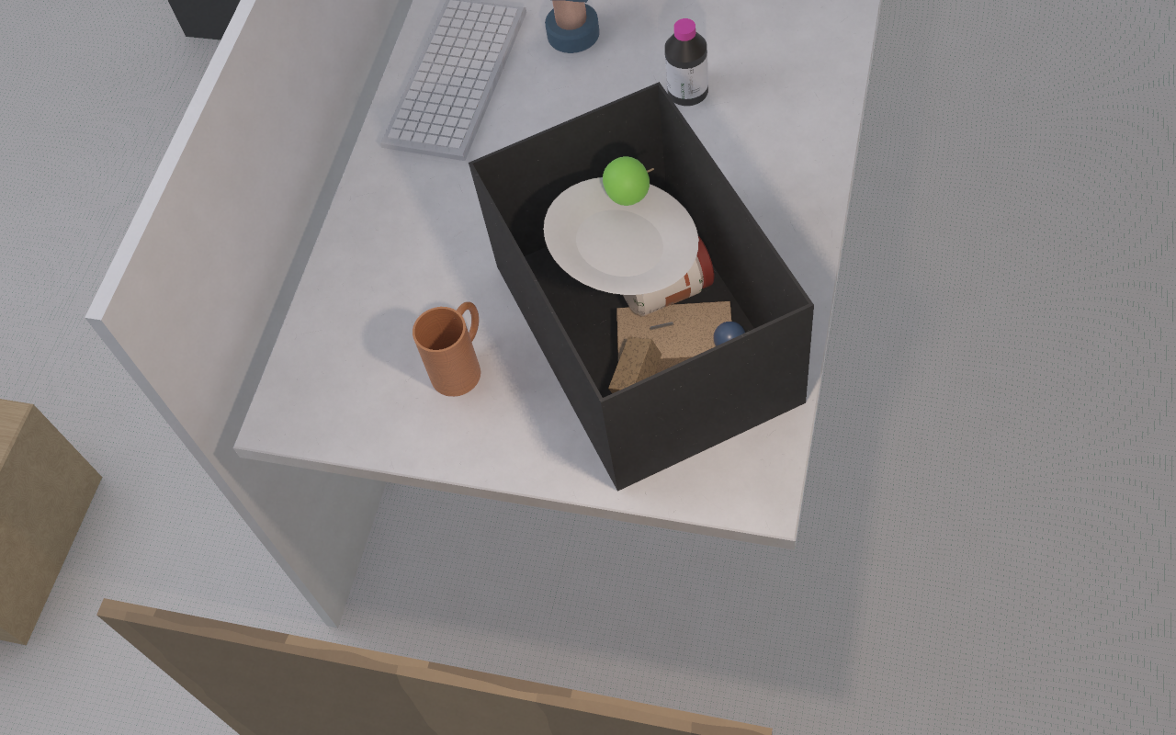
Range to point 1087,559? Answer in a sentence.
Point 1087,559 has a depth from the camera of 2.18m.

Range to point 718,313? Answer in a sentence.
Point 718,313 has a depth from the camera of 1.64m.

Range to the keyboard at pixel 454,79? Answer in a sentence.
The keyboard at pixel 454,79 has a depth from the camera of 1.94m.

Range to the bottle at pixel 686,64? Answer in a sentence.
The bottle at pixel 686,64 has a depth from the camera of 1.82m.

